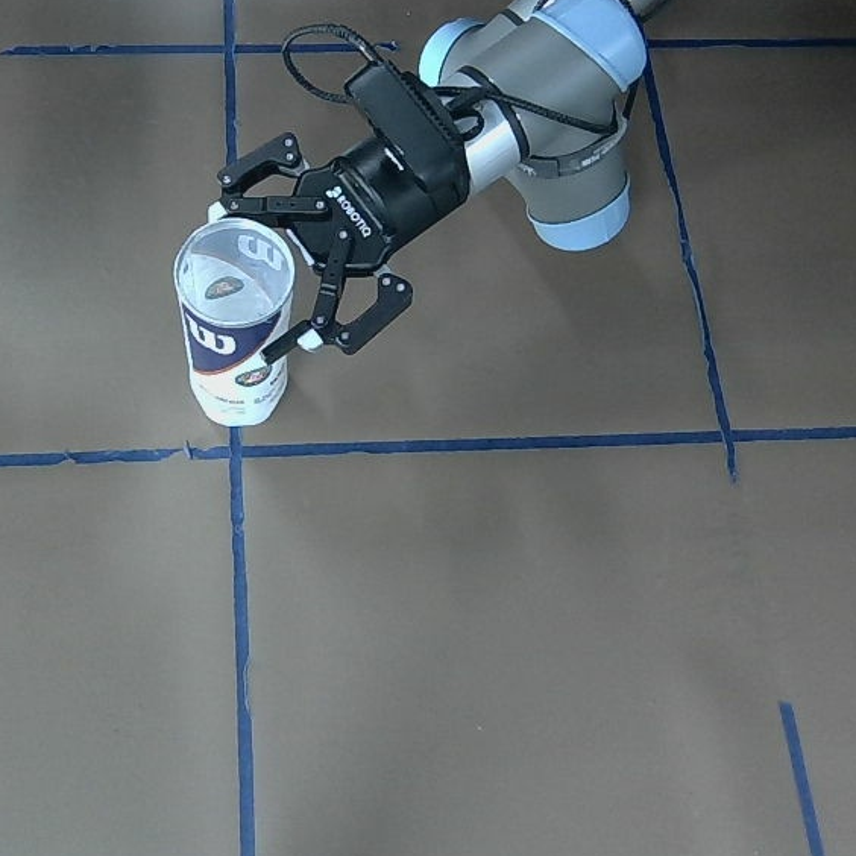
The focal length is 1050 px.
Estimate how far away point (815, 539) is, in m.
0.828
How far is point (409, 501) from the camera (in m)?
0.823
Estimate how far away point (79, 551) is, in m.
0.800
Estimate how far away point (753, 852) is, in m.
0.725
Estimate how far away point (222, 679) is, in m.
0.764
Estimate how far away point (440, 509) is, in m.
0.820
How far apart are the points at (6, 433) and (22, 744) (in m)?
0.233
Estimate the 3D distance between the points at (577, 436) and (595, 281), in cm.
14.7
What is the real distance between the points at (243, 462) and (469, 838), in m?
0.315
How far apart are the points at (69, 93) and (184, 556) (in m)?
0.442
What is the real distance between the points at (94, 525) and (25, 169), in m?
0.330
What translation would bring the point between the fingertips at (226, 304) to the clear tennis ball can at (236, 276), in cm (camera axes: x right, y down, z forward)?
0.2, -2.1, 5.6
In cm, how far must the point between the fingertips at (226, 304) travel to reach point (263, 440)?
18.3
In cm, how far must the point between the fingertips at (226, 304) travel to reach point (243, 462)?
18.7
